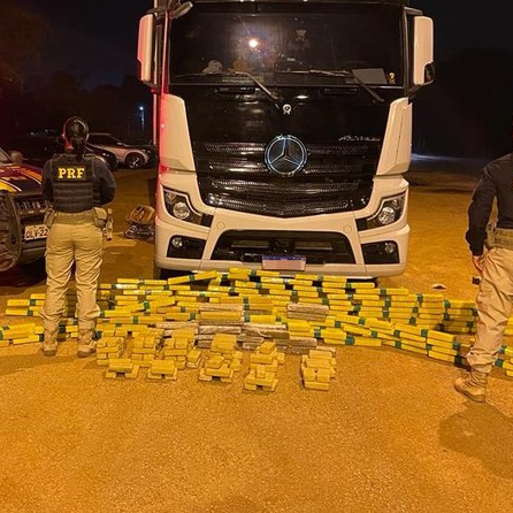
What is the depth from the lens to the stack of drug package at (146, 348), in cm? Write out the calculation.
Edges: (146, 329), (146, 366)
Physical size parallel to the image plane ≈ 28.0 cm
Size in the image = 366 − 329 = 37 px
Focal length ≈ 640 px
Distance from the camera = focal length × physical size / size in the image = 640 × 28.0 / 37 = 484.3 cm
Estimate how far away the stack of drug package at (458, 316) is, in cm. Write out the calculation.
Edges: (440, 322), (476, 322)
Physical size parallel to the image plane ≈ 30.8 cm
Size in the image = 476 − 440 = 36 px
Distance from the camera = focal length × physical size / size in the image = 640 × 30.8 / 36 = 547.6 cm
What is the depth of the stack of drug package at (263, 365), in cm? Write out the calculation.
Edges: (270, 340), (258, 391)
Physical size parallel to the image plane ≈ 37.5 cm
Size in the image = √((270 − 258)² + (391 − 340)²) = 52 px
Distance from the camera = focal length × physical size / size in the image = 640 × 37.5 / 52 = 461.5 cm
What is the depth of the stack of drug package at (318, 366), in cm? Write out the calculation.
Edges: (318, 347), (318, 390)
Physical size parallel to the image plane ≈ 31.0 cm
Size in the image = 390 − 347 = 43 px
Distance from the camera = focal length × physical size / size in the image = 640 × 31.0 / 43 = 461.4 cm
